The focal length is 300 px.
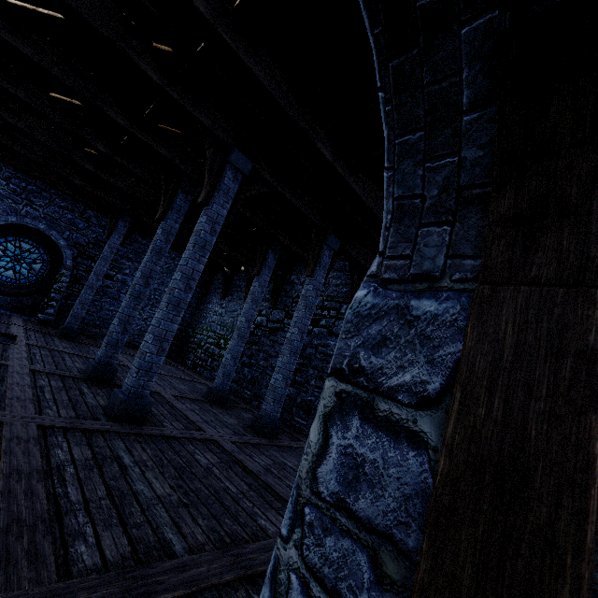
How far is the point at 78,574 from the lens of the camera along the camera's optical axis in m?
1.99

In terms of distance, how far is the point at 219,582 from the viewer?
229 cm

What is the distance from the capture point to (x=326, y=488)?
1372 millimetres

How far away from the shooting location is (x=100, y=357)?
6.85 m

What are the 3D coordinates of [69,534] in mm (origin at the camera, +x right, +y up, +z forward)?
(-1755, -1805, 2287)

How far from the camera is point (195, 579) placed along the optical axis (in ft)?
7.32

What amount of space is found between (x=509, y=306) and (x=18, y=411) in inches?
217

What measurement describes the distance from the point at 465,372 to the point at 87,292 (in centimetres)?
1375

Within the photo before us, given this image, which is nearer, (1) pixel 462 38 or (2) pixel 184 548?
(1) pixel 462 38

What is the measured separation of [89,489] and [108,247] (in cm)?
1140

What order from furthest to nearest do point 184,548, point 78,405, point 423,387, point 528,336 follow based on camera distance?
1. point 78,405
2. point 184,548
3. point 423,387
4. point 528,336

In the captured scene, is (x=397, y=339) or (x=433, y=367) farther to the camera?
(x=397, y=339)

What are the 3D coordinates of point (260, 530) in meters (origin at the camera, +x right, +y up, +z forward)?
(-0.42, -2.48, 3.21)

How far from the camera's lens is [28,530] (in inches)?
85.0

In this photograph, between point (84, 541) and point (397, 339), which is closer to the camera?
point (397, 339)

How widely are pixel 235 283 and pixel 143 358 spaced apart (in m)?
10.8

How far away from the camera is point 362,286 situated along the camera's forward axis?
67.9 inches

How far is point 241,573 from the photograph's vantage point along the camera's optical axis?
2453 millimetres

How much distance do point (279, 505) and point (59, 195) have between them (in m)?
15.4

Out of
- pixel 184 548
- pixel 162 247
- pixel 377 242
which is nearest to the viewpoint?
pixel 184 548

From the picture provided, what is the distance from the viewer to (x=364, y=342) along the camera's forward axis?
1535 mm

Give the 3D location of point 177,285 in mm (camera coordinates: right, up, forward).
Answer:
(-2240, 249, 5492)

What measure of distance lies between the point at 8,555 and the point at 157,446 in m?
2.63
